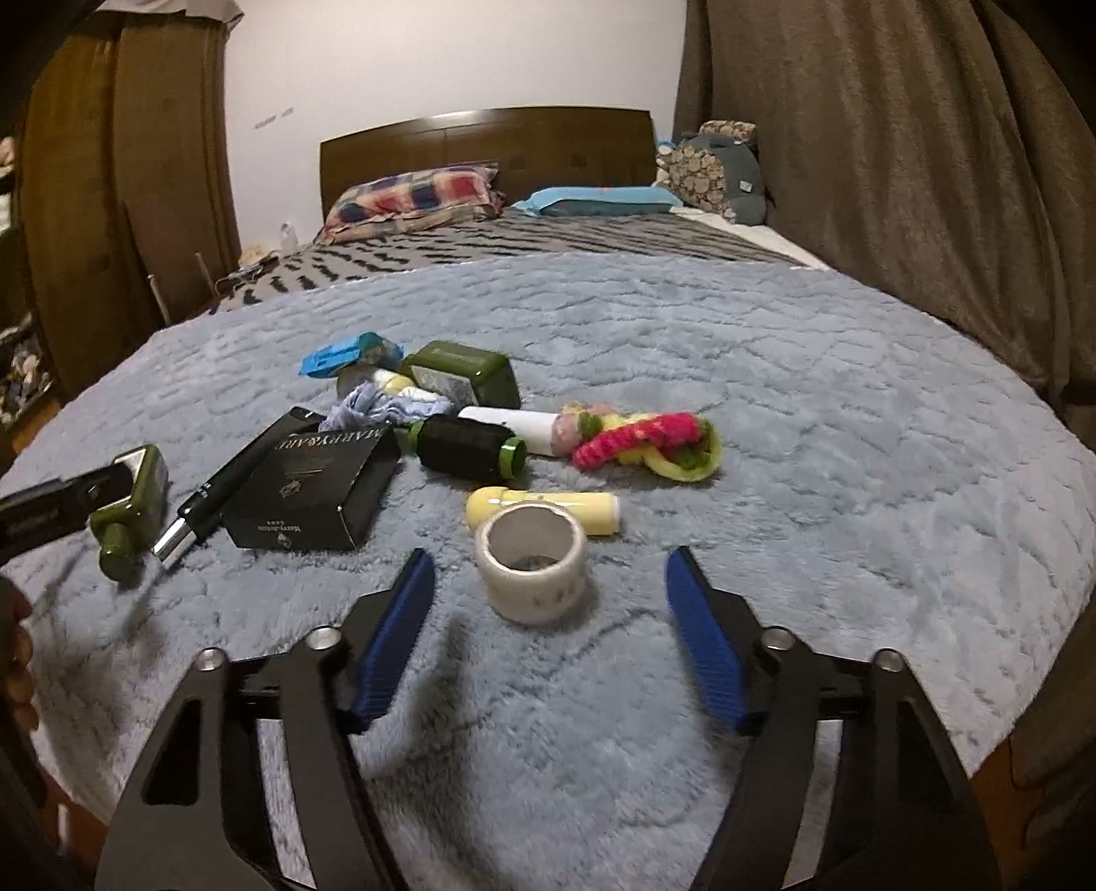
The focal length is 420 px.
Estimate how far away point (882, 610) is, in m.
0.115
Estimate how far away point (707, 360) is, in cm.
28.7
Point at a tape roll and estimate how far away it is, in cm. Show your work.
Position in the image: (531, 549)
Edge pixels: (531, 502), (531, 624)
Apparent span = 624 - 502 = 122 px
True span ≈ 3.9 cm
Depth = focal length * true span / apparent span = 420 * 3.9 / 122 = 13.4 cm
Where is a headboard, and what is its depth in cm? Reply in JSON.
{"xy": [542, 147], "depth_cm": 143.4}
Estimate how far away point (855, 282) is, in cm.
57.9
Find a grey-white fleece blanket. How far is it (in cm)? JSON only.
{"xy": [899, 496], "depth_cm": 16.2}
